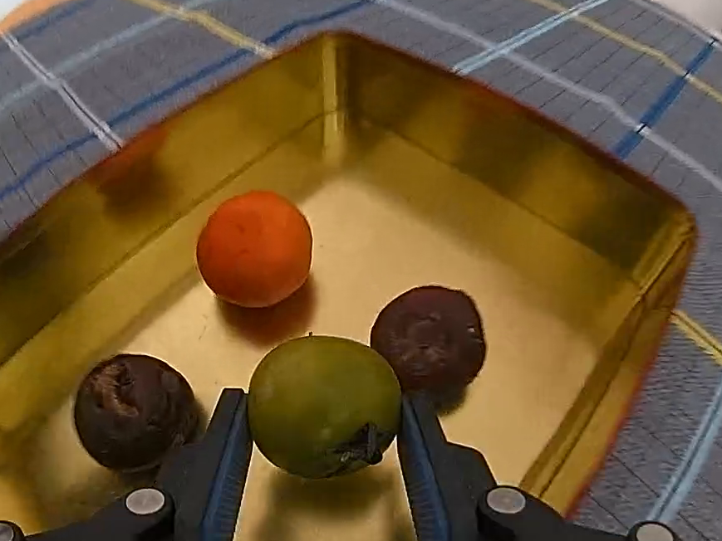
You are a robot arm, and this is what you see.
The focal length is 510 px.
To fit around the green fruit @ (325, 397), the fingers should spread 0.03 metres.
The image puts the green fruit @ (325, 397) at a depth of 0.11 metres.
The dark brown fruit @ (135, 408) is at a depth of 0.14 metres.
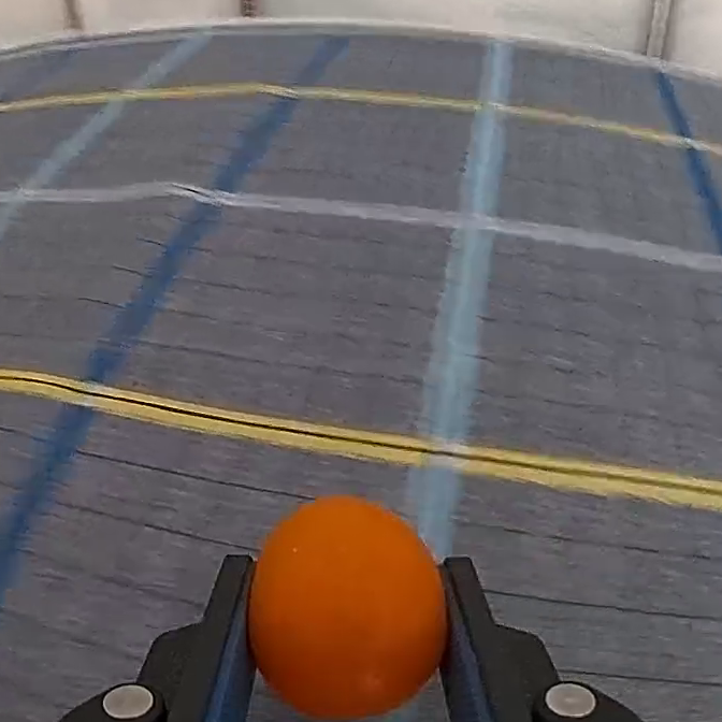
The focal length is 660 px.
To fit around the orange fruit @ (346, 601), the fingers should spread 0.03 metres.
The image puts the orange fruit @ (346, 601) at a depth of 0.10 metres.
